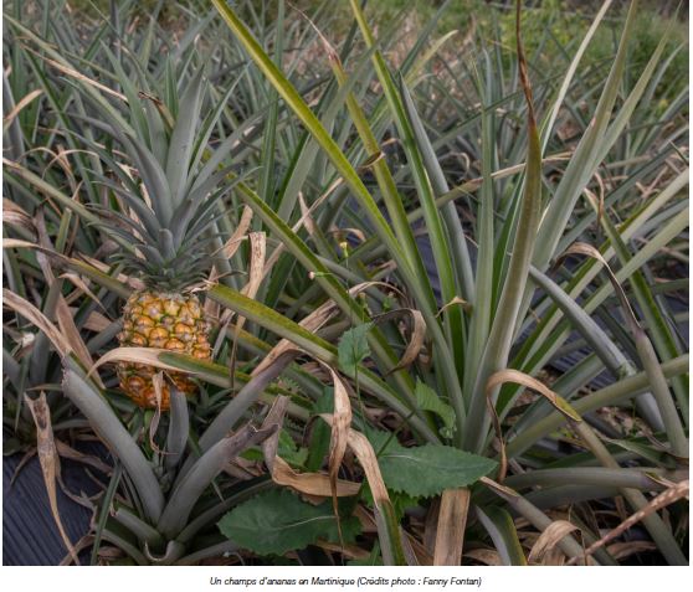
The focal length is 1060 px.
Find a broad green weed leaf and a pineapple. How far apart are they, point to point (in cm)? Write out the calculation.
Broad green weed leaf: at (283, 524), depth ≈ 124.2 cm
Pineapple: at (165, 231), depth ≈ 120.8 cm
Offset across the image ≈ 36.5 cm
Depth offset = 124.2 - 120.8 = 3.4 cm
Straight-line distance = sqrt(offset across the image^2 + depth offset^2) = sqrt(36.5^2 + 3.4^2) = 36.7 cm
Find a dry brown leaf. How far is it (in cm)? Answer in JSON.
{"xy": [49, 461], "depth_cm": 122.2}
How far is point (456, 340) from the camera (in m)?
1.399
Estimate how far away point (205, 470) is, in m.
1.223
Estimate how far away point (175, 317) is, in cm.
125.2
